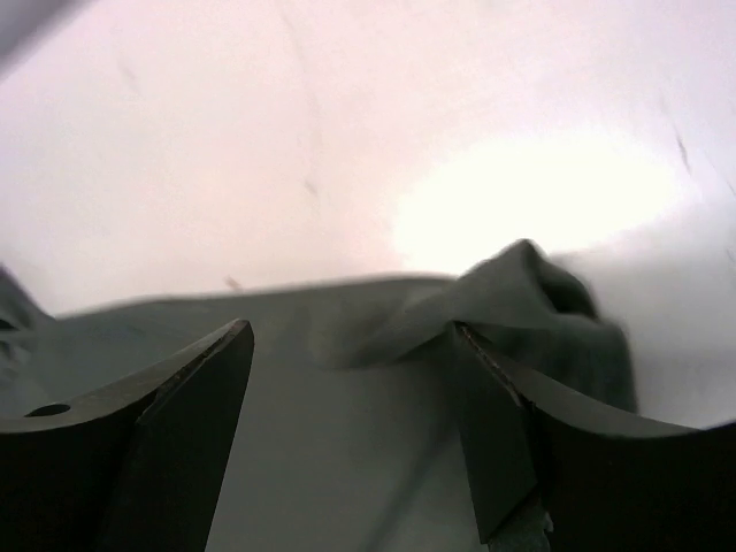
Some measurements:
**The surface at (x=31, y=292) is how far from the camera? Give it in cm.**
approximately 35.5 centimetres

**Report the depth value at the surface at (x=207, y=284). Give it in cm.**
approximately 26.4 centimetres

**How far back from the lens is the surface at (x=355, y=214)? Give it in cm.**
approximately 21.6 centimetres

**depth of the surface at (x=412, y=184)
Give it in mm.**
approximately 202 millimetres

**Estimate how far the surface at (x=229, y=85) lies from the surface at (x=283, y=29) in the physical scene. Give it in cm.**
approximately 4.4 centimetres

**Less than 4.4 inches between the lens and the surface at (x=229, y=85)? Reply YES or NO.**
NO

